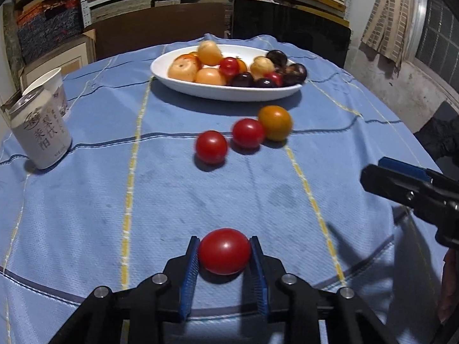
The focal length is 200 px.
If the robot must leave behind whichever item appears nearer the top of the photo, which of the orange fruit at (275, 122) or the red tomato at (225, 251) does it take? the red tomato
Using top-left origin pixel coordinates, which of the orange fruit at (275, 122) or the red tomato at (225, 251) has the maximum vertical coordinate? the red tomato
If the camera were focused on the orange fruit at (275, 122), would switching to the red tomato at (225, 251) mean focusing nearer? yes
